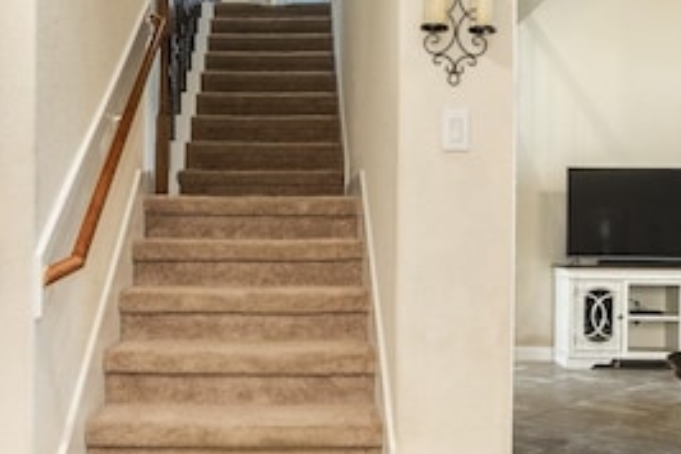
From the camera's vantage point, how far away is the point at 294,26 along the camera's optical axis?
22.3ft

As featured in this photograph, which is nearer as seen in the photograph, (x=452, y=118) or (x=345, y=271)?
(x=452, y=118)

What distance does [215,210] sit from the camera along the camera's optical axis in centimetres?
385

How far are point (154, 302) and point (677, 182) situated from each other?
5.66m

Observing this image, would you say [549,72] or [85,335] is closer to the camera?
[85,335]

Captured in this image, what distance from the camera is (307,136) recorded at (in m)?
5.14

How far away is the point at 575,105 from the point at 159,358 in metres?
5.77

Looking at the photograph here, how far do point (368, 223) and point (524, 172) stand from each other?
180 inches

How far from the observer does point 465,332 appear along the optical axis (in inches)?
98.1

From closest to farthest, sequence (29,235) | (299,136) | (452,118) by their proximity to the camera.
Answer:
(29,235) → (452,118) → (299,136)

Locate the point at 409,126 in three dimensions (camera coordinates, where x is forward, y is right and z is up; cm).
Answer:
(250, 20, 31)

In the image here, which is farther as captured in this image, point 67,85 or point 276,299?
point 276,299

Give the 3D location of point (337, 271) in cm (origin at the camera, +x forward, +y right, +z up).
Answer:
(357, -2, -20)

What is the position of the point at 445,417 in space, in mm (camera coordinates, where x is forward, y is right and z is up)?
(2494, 313, -582)

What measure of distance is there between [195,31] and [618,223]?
4.07m

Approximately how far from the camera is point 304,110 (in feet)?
17.7

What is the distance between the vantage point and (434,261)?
2.48m

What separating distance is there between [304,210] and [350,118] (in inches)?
32.7

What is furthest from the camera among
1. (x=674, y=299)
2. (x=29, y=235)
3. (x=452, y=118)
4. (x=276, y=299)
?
(x=674, y=299)

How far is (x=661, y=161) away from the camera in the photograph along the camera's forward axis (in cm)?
773

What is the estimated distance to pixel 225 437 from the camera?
2.65 meters

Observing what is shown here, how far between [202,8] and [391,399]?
4908mm

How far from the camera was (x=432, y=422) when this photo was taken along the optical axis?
2491 mm
